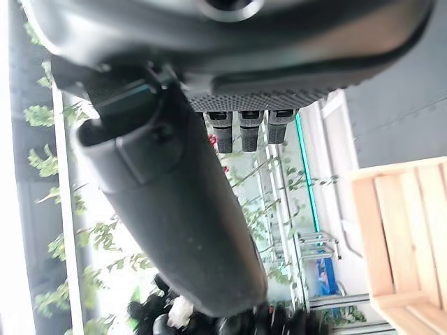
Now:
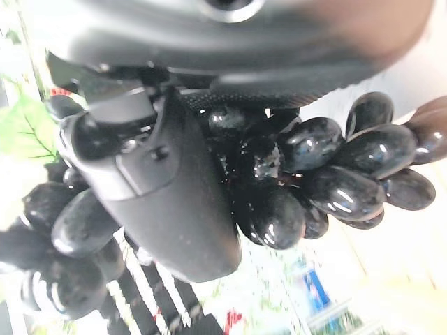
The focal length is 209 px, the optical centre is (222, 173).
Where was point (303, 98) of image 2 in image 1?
on the gripper
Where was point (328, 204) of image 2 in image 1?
moved
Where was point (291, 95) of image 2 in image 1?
on the gripper
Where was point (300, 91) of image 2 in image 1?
on the gripper
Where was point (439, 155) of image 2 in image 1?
out of view
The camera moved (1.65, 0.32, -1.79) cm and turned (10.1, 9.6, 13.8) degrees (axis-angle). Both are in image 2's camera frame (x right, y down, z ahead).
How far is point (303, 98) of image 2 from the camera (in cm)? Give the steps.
Same point in image 1: it moves with the camera, so can't triangulate
Estimated depth ≈ 6.4 cm
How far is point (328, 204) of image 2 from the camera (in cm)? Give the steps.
Same point in image 1: it moved, so can't triangulate
Estimated depth ≈ 7.6 cm
